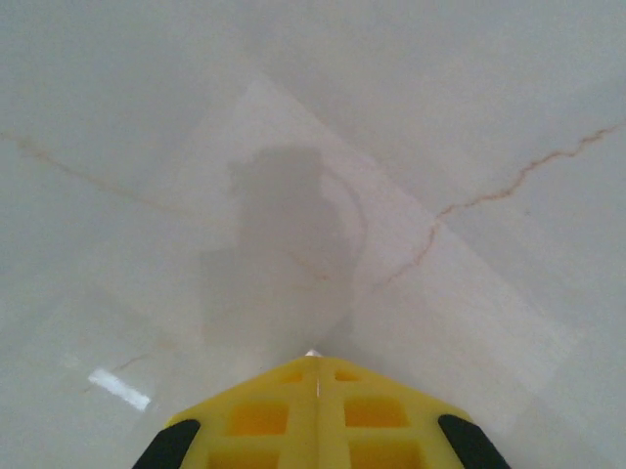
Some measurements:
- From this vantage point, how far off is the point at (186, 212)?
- around 4.8 inches
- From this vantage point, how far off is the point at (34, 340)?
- around 4.8 inches
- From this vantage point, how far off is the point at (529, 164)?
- around 5.1 inches
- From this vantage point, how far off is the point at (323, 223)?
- around 4.9 inches
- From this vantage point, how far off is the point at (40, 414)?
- around 5.0 inches
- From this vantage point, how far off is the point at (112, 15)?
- around 4.4 inches
